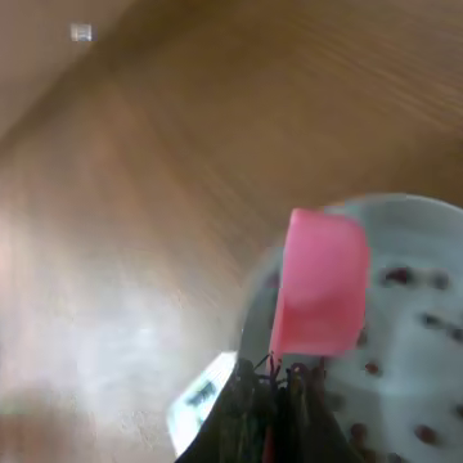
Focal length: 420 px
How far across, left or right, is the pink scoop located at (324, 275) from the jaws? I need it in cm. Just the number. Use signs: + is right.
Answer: 1.1
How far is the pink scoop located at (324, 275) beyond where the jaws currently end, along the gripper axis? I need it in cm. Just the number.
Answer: 1.8
